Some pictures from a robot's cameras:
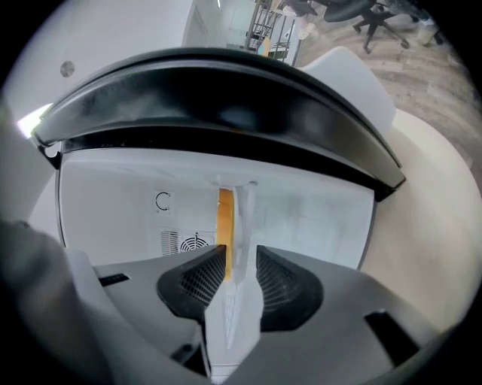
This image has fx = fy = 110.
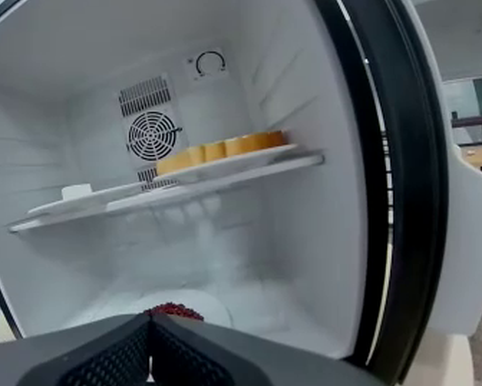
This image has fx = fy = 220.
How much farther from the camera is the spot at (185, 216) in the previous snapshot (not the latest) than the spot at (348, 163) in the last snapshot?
10.0 centimeters

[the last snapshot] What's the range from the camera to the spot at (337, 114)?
16.1 centimeters

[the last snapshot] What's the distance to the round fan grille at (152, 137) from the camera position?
32.5 centimeters

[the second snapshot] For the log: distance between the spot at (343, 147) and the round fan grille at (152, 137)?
27.2 centimeters

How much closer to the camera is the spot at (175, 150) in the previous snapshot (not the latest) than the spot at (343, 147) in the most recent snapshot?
9.4 centimeters

